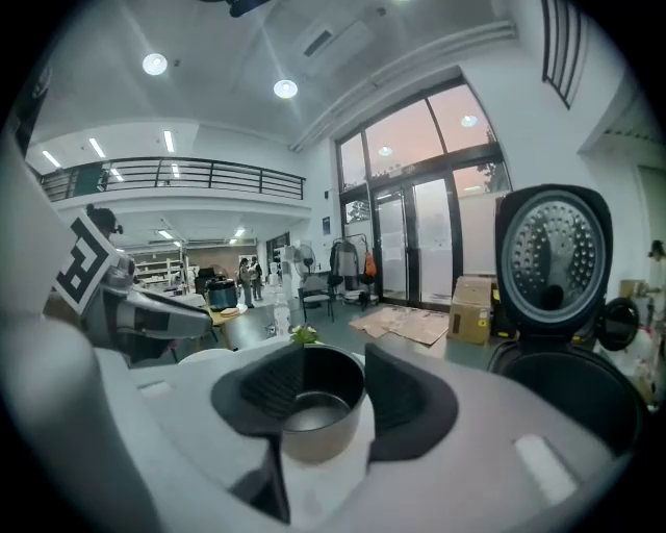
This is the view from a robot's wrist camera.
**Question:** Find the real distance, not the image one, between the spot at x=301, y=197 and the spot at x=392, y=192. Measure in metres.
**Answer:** around 2.779 metres

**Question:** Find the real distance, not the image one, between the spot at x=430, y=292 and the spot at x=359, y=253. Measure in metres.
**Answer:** around 1.674 metres

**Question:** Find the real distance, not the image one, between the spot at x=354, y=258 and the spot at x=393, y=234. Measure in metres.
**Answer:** around 1.000 metres

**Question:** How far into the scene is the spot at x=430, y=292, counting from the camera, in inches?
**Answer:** around 100.4 inches

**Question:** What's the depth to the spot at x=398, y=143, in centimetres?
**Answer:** around 257.5 centimetres

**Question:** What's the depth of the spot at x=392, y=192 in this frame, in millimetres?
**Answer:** around 2856 millimetres

